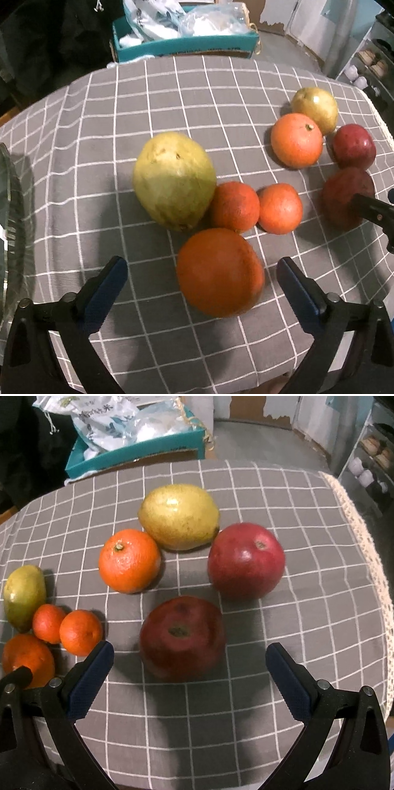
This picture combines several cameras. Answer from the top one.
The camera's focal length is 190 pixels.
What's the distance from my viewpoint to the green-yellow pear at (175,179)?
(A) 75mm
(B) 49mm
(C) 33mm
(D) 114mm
D
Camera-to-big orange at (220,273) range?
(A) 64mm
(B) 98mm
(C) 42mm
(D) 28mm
B
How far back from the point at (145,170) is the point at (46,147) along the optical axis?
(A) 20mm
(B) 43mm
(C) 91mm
B
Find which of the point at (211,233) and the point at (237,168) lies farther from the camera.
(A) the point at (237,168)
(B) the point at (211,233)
A
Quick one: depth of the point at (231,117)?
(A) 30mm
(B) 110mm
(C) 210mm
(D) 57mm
C
